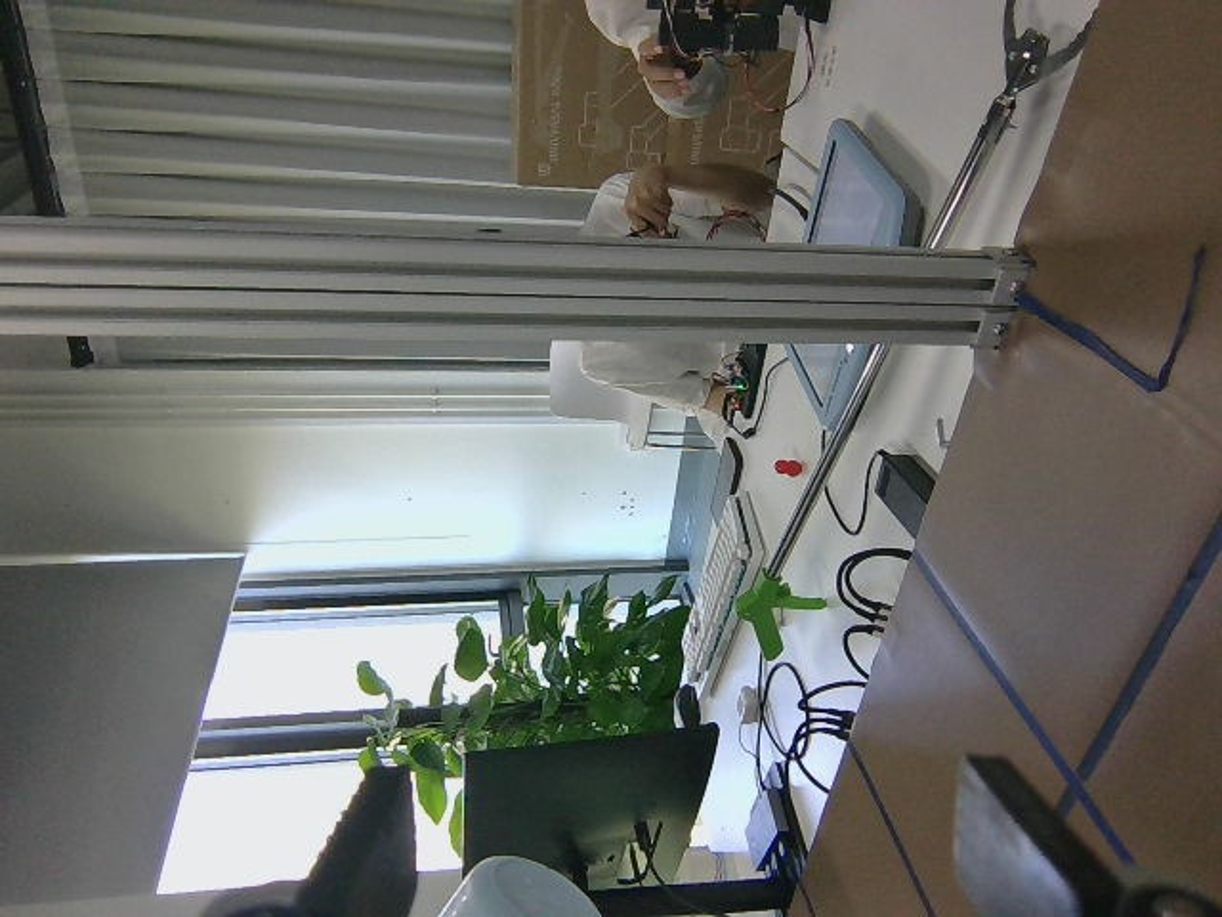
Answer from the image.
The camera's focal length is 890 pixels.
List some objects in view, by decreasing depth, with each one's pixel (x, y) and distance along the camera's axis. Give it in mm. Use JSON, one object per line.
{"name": "white keyboard", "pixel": [734, 562], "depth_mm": 1360}
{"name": "black computer monitor", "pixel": [573, 809], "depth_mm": 1127}
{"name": "green plastic part", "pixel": [757, 604], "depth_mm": 1076}
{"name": "black computer monitor", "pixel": [856, 201], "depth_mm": 944}
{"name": "black power adapter", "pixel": [904, 484], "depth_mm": 857}

